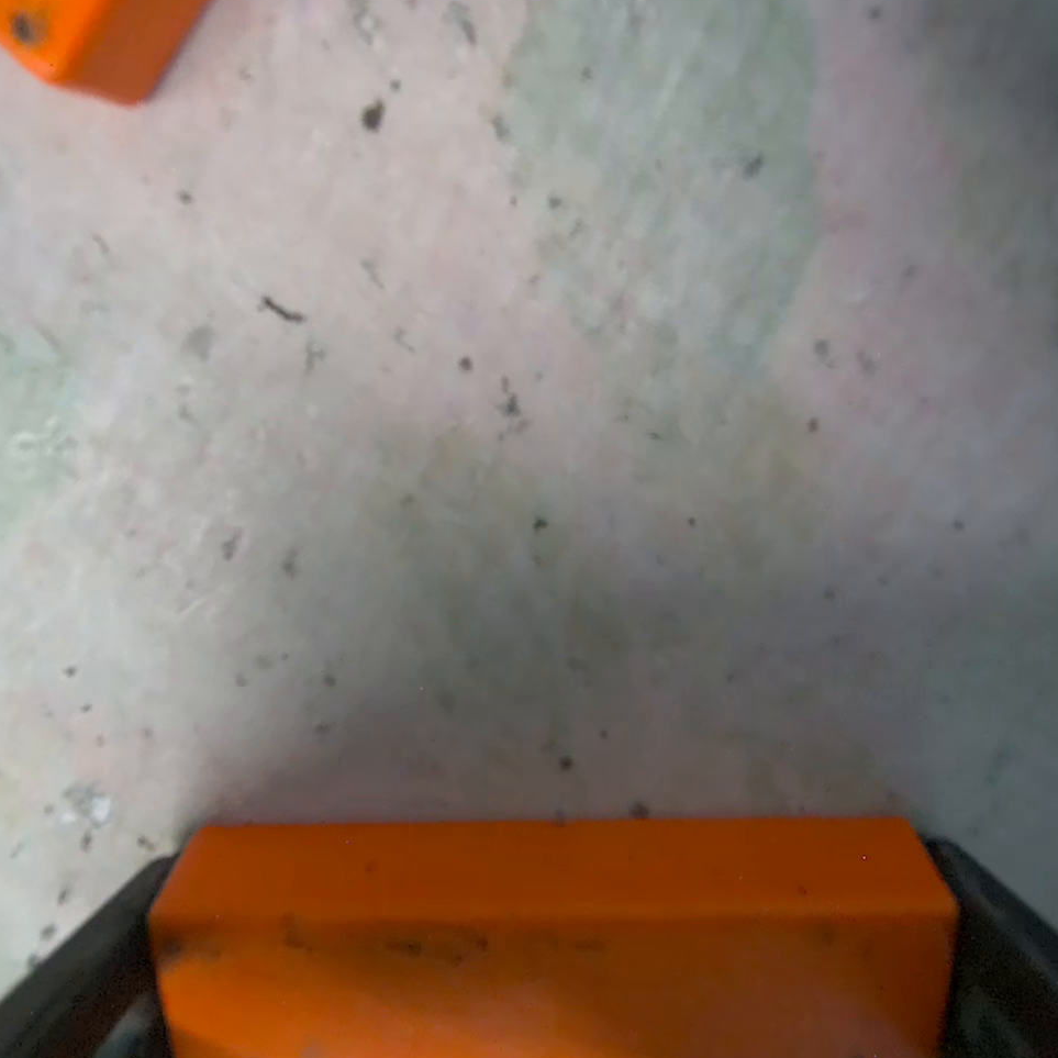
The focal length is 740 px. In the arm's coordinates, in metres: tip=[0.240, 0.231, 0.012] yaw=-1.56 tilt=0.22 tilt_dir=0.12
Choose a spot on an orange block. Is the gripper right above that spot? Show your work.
Orange block: pixel (607, 956)
Spot straight below the gripper: (538, 879)
Error right in the picture ≈ 0.008 m
Error up in the picture ≈ 0.007 m, after correcting for the viewing angle (in raw pixels, the point is below the landing spot)
Picture right, in the arm's axes = (cos(yaw), sin(yaw)) = (cos(-1.56), sin(-1.56)) = (0.011, -1.000)
Picture up, in the arm's axes = (-sin(yaw), cos(yaw)) = (1.000, 0.011)
Move = error right * picture right + error up * picture up = 0.008 * (0.011, -1.000) + 0.007 * (1.000, 0.011) = (0.007, -0.008) m
Target = tip + move = (0.240, 0.231) + (0.007, -0.008) = (0.247, 0.223) m
Distance to move = sqrt(0.007^2 + (-0.008)^2) = 0.011 m
Lined up (within 0.02 m)? 0.011 < 0.02, so yes
